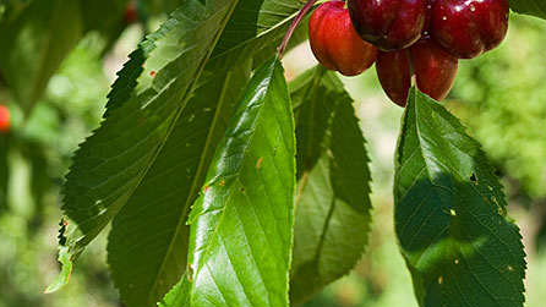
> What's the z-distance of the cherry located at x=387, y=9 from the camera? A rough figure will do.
around 34 centimeters
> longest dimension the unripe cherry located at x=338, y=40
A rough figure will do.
around 2 centimeters
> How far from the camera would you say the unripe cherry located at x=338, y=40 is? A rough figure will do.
around 36 centimeters
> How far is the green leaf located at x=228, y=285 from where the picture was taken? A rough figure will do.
around 33 centimeters
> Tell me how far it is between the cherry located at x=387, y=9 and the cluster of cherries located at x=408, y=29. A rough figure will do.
around 1 centimeter
